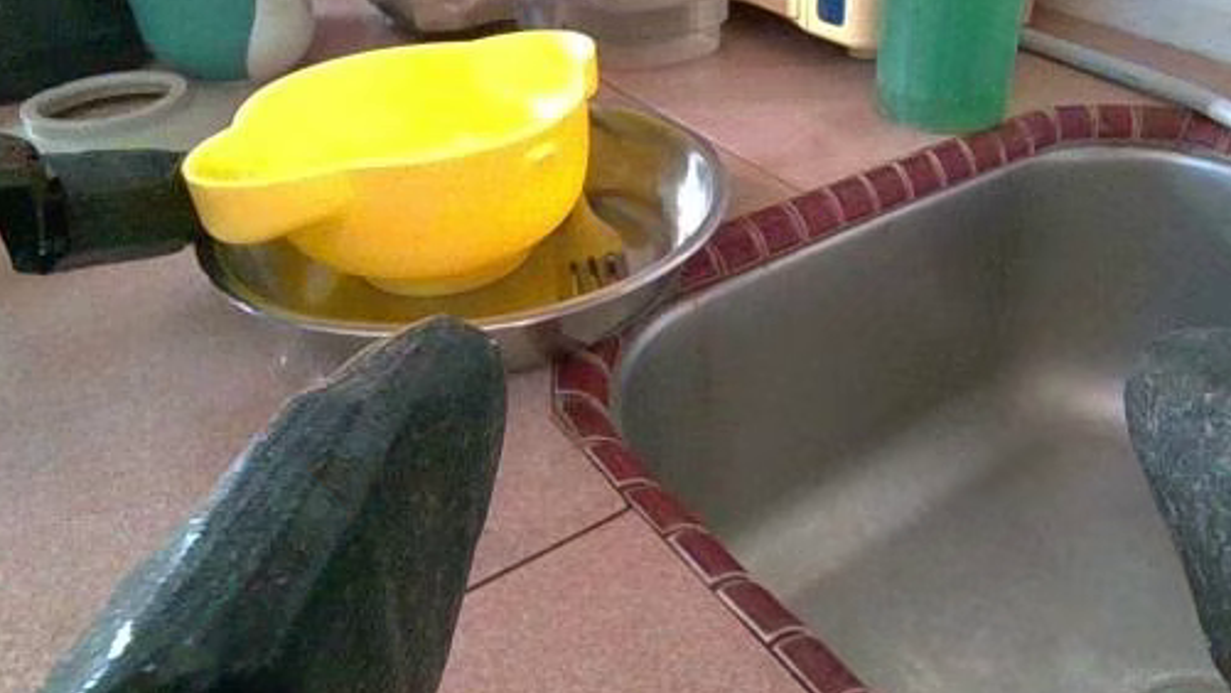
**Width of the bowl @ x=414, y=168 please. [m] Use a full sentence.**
To grasp the bowl @ x=414, y=168, the gripper must open about 0.113 m.

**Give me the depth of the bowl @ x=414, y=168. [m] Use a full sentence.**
As far as I can tell, the bowl @ x=414, y=168 is 0.276 m from the camera.

